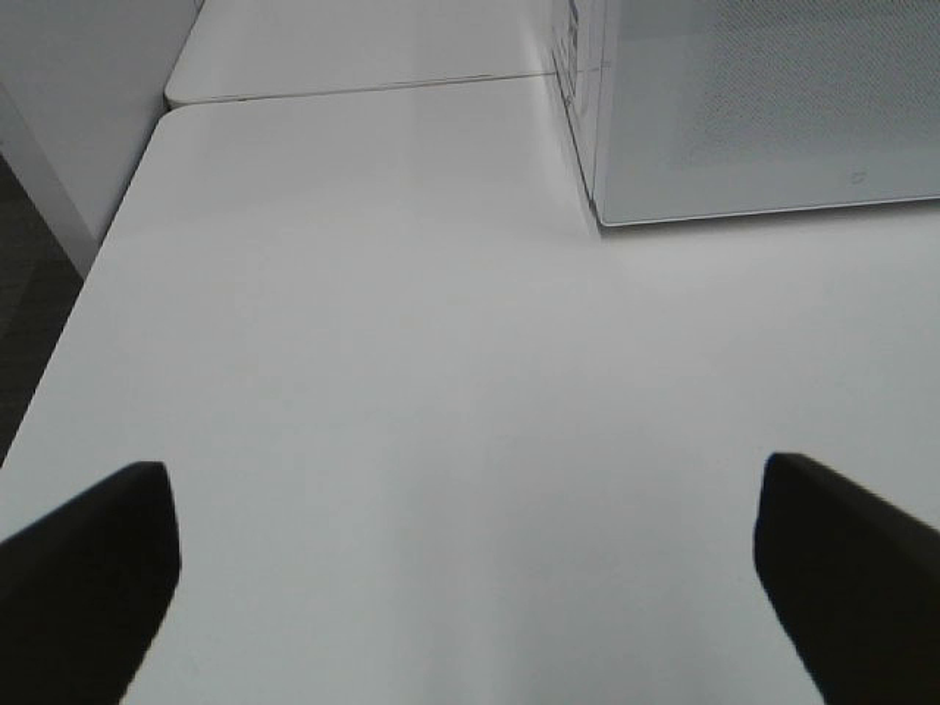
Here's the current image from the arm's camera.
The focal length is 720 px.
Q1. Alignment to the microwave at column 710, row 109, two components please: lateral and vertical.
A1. right by 150 millimetres and up by 36 millimetres

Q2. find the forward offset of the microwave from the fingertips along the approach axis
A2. 347 millimetres

